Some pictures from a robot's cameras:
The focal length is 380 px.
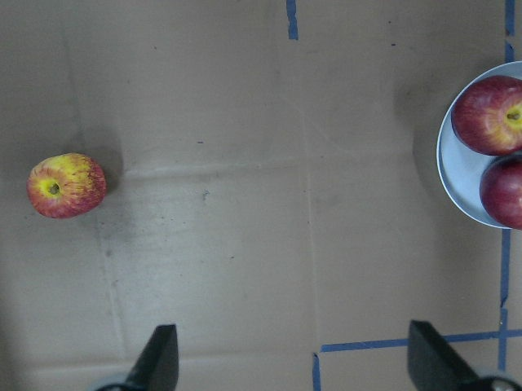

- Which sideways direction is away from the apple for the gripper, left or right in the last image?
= right
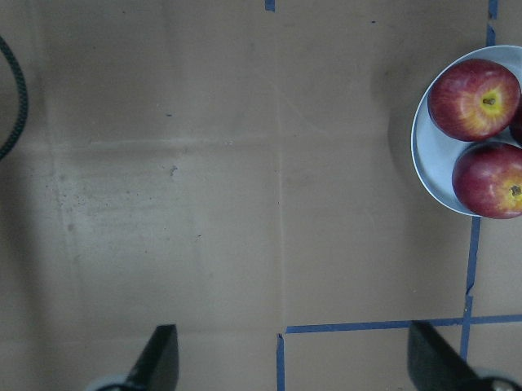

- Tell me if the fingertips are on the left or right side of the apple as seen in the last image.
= left
